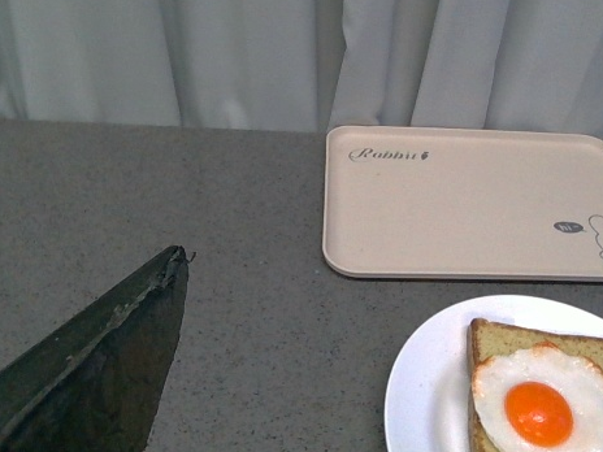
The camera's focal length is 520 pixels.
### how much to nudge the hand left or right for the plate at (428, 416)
Right by 4.2 centimeters

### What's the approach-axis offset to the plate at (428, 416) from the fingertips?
13.7 centimeters

